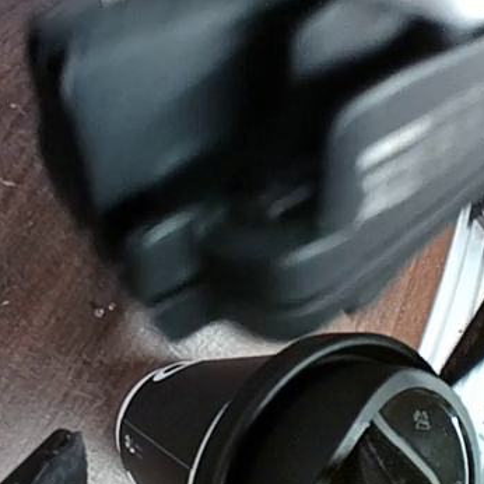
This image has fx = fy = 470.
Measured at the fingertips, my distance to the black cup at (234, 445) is 5 mm.
